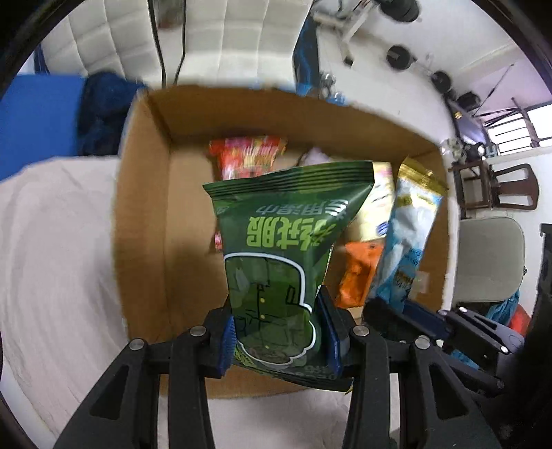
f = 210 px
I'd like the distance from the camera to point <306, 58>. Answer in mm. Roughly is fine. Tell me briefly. Somewhere near 1059 mm.
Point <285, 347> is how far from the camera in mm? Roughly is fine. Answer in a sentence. It's 84 mm away.
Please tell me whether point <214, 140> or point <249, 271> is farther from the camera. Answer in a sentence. Point <214, 140>, it's more distant.
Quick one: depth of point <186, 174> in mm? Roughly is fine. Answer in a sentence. Point <186, 174> sits about 207 mm away.
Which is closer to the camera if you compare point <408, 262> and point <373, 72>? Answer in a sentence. Point <408, 262> is closer to the camera.
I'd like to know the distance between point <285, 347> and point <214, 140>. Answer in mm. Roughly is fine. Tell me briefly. Somewhere around 208 mm.
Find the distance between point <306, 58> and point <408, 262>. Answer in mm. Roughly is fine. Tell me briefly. About 1521 mm apart.
